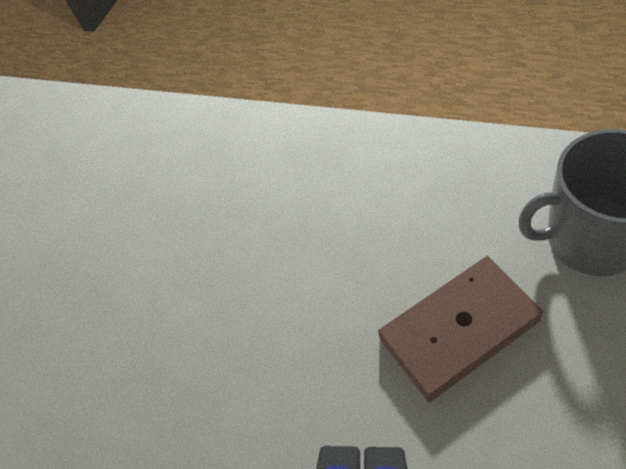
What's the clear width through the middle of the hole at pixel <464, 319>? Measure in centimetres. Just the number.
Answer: 1.3
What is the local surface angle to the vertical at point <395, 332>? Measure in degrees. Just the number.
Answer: 90
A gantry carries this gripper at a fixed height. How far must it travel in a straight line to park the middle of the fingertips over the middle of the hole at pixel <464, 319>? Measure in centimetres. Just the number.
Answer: 17.2
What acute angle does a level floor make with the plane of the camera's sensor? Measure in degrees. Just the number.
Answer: 35
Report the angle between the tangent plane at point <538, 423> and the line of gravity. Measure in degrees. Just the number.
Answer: 90
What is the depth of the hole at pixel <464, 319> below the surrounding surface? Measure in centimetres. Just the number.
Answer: 1.7
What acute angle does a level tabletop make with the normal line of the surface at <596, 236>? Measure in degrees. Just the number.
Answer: 2
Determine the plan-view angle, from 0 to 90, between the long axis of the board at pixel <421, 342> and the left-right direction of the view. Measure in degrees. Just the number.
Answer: 32
